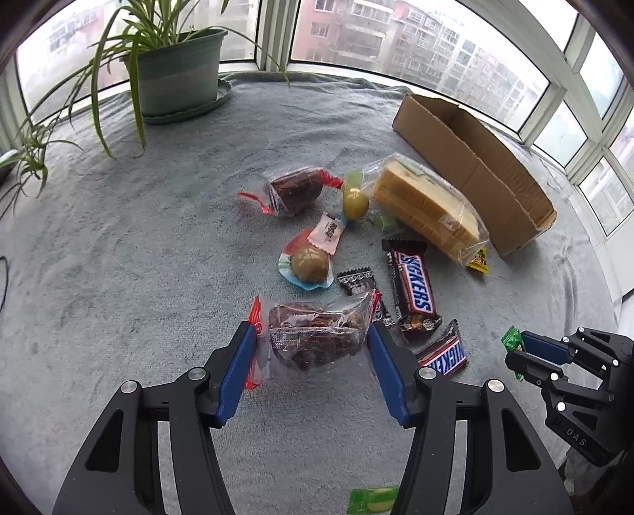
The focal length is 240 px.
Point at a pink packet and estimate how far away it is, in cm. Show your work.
Pixel: (327, 234)
Endpoints: (316, 226), (339, 240)
Size in pixels = √((339 − 316)² + (240 − 226)²) = 27 px
Real size ≈ 2.0 cm
Distance = focal length × real size ÷ size in pixels = 240 × 2.0 ÷ 27 = 17.8 cm
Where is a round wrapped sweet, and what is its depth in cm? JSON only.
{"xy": [311, 266], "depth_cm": 16.2}
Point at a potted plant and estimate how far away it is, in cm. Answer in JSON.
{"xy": [178, 75], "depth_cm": 19.2}
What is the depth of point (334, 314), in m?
0.12
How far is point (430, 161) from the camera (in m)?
0.28
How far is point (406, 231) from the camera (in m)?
0.21
